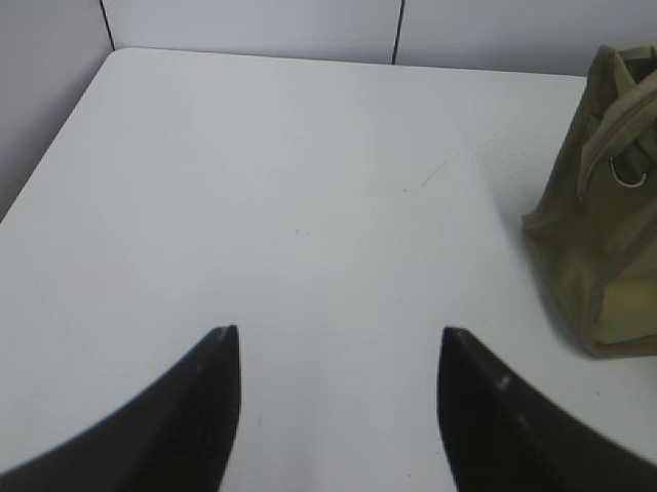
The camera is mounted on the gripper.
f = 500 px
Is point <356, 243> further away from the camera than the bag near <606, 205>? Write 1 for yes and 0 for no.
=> 1
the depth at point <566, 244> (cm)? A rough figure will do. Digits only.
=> 44
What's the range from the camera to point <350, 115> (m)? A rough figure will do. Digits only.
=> 0.60
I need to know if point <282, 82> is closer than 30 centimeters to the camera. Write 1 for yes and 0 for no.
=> 0
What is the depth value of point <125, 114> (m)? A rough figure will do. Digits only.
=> 0.58
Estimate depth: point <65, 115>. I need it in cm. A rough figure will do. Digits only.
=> 60
